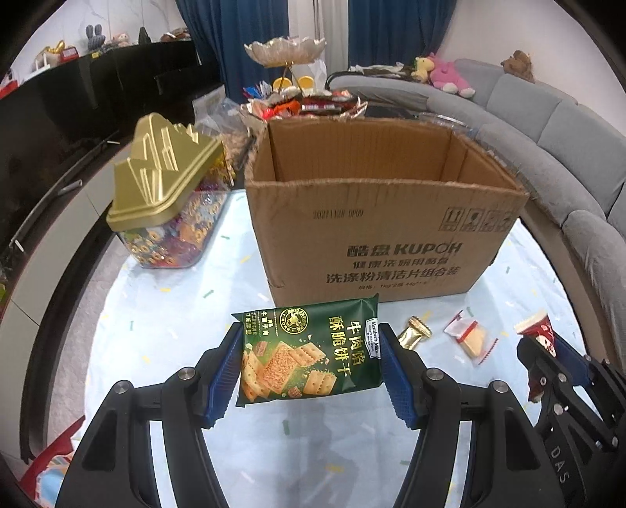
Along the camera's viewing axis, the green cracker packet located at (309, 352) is 107 millimeters out.
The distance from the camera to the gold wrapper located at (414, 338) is 213 millimeters.
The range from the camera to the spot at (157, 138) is 230 millimeters.
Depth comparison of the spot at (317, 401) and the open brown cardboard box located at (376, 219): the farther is the spot at (317, 401).
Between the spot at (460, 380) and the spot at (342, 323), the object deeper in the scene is the spot at (460, 380).
